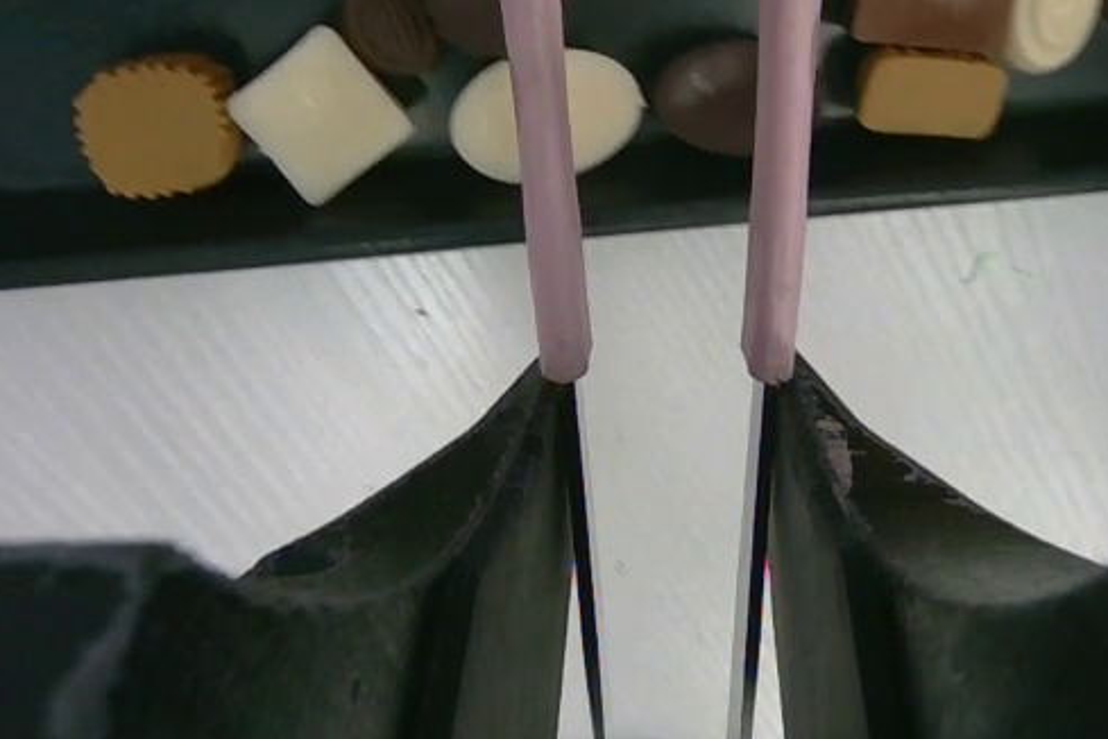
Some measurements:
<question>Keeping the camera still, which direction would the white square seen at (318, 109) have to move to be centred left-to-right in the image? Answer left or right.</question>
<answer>right</answer>
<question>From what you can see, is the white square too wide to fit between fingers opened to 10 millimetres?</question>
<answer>yes</answer>
